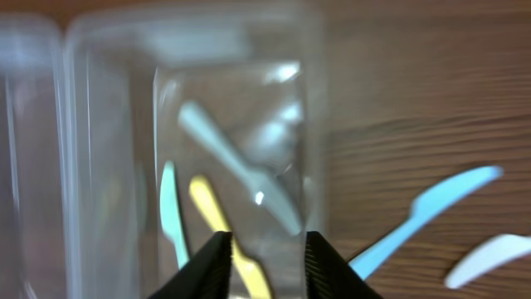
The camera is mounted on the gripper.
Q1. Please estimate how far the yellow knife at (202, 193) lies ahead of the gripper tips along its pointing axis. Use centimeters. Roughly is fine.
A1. 16

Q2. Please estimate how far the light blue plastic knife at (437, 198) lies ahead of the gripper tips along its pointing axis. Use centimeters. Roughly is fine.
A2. 14

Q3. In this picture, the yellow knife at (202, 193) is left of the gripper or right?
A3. left

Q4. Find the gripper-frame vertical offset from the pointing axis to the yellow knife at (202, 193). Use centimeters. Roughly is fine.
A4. down 9

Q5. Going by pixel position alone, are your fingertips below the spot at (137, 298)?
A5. no

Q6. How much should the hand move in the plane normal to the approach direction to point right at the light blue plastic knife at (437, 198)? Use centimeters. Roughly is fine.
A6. right 16, down 8

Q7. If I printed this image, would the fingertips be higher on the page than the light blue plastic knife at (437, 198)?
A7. no

